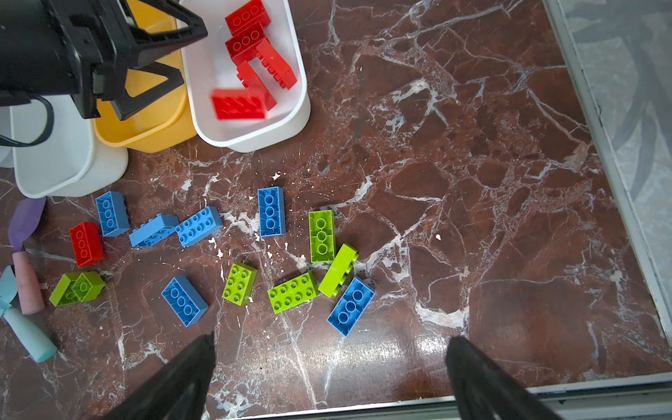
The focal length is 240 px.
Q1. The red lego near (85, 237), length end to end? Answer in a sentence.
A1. That's around 7.1 centimetres.

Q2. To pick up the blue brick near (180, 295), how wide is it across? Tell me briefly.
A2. 4.2 centimetres wide.

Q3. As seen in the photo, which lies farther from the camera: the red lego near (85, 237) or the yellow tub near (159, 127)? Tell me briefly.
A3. The red lego, I'd say.

